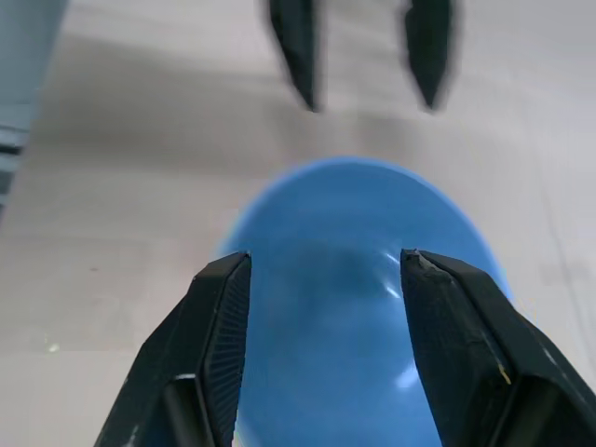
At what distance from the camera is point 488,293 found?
0.225ft

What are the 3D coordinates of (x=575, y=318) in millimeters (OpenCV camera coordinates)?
(232, 78, 298)

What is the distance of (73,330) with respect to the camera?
0.171 m

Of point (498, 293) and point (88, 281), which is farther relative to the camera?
point (88, 281)

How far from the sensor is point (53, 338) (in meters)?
0.168

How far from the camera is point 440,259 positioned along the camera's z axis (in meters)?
0.087

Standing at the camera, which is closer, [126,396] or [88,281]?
[126,396]

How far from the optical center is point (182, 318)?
66 mm

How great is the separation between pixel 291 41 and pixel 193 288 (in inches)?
4.39

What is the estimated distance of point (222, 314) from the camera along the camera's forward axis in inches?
2.68

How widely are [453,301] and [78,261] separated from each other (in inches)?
6.94

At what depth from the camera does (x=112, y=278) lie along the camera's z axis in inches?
7.19

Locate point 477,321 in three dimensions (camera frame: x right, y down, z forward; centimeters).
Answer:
(3.2, 1.7, 6.3)

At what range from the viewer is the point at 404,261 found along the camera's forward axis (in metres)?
0.098

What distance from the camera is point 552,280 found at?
30.1cm

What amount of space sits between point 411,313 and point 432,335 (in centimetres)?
1.8

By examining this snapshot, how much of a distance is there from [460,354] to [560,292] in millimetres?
308

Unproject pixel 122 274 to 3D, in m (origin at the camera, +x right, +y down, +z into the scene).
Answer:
(-0.086, 0.026, 0.185)

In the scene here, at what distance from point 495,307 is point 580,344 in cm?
30.4
